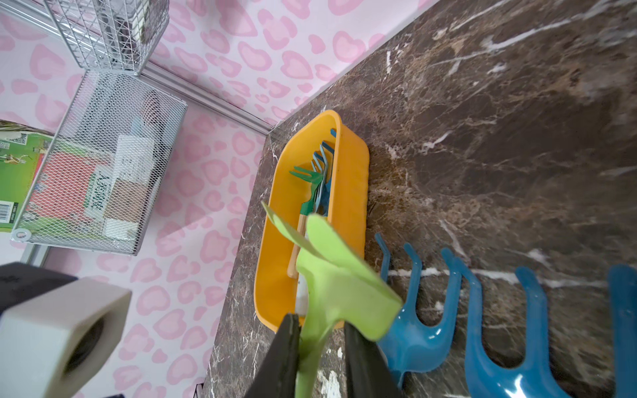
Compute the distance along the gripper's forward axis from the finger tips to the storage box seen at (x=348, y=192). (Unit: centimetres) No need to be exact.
16 cm.

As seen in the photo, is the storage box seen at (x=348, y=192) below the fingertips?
No.

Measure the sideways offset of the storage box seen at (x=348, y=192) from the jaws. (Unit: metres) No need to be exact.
0.03 m to the right.

